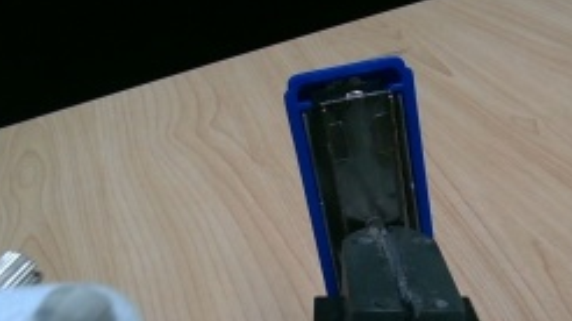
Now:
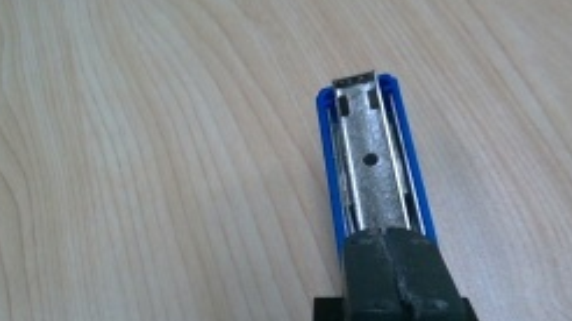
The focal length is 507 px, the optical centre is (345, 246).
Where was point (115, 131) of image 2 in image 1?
[141, 244]
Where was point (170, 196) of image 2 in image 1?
[189, 296]
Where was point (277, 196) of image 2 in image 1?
[280, 296]
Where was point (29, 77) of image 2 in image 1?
[66, 202]
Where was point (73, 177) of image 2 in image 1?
[102, 281]
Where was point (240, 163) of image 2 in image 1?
[249, 271]
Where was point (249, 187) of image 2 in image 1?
[257, 289]
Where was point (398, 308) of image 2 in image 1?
on the gripper
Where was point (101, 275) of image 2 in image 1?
out of view
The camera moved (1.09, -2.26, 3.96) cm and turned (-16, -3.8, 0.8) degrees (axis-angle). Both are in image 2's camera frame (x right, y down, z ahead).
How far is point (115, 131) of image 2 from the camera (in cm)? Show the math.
Match in image 1: (141, 244)
Lens distortion: small
Without the rotation = (141, 244) rotated by (16, 3.8, -0.8) degrees = (171, 103)
Shift in x = 171 - 115 = 56 px
Pixels from centre = 171 - 345 = -174 px
Depth = (focal length * move right - pixels from centre * move ahead) / shift = (507 * 1.09 - (-174) * 3.96) / 56 = (552.63 - (-689.04)) / 56 = 1241.67 / 56 = 22.2 cm
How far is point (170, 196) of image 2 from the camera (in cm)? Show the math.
Match in image 1: (189, 296)
Lens distortion: small
Without the rotation = (189, 296) rotated by (16, 3.8, -0.8) degrees = (224, 156)
Shift in x = 224 - 170 = 54 px
Pixels from centre = 224 - 345 = -121 px
Depth = (focal length * move right - pixels from centre * move ahead) / shift = (507 * 1.09 - (-121) * 3.96) / 54 = (552.63 - (-479.16)) / 54 = 1031.79 / 54 = 19.1 cm
